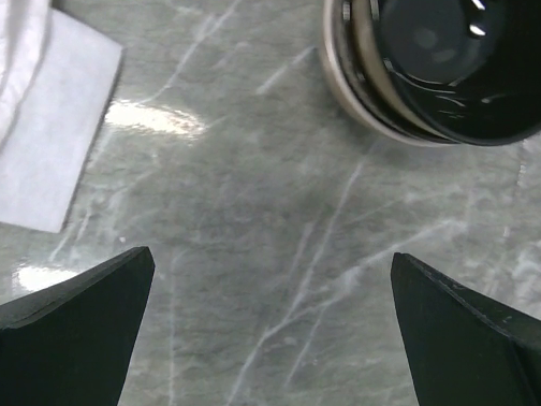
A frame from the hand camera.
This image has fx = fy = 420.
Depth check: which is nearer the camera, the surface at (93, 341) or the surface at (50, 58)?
the surface at (93, 341)
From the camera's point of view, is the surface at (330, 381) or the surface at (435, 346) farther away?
the surface at (330, 381)
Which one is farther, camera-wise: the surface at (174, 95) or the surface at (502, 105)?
the surface at (174, 95)
